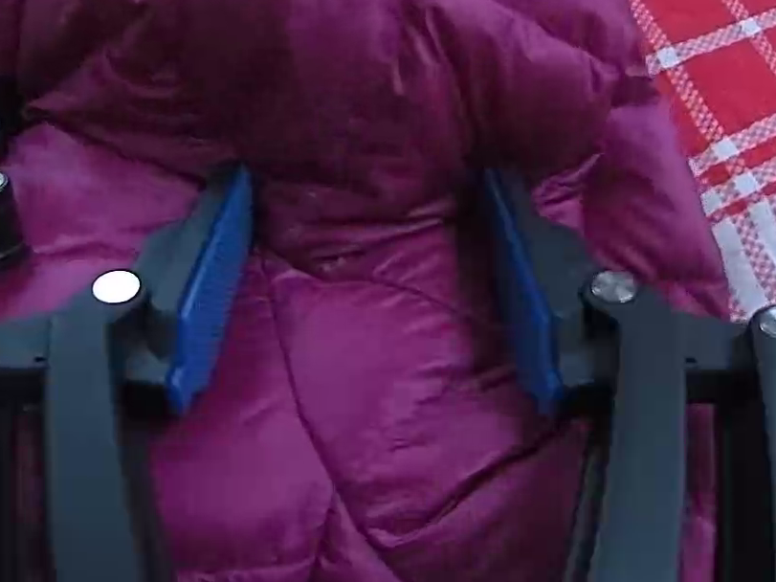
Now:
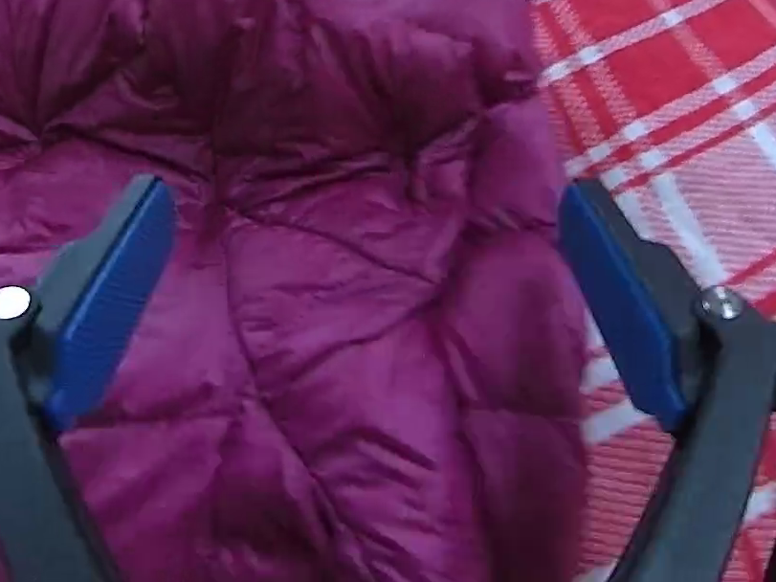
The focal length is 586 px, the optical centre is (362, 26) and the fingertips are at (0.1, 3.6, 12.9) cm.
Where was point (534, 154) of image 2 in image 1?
[668, 175]
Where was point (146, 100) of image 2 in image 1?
[140, 86]
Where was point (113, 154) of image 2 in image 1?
[96, 151]
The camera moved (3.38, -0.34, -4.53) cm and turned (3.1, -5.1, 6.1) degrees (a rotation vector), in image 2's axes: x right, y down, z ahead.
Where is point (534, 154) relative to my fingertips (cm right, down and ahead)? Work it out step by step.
Match in image 1: (668, 175)
Lens distortion: too large to triangulate
Estimated depth ≈ 15.6 cm
Right of the camera ≈ 4.8 cm
Down from the camera ≈ 3.6 cm
Offset = (right, down, depth) − fingertips = (4.8, 3.6, 15.6) − (0.1, 3.6, 12.9) = (4.7, 0.0, 2.7) cm
Would closing now pinch that exact spot? no
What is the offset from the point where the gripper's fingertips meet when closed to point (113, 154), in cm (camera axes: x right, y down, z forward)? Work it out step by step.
Match in image 1: (96, 151)
Lens distortion: too large to triangulate
Estimated depth ≈ 18.9 cm
Right of the camera ≈ -8.7 cm
Down from the camera ≈ 4.5 cm
Offset = (right, down, depth) − fingertips = (-8.7, 4.5, 18.9) − (0.1, 3.6, 12.9) = (-8.8, 0.9, 6.0) cm
Would closing now pinch that exact spot? no
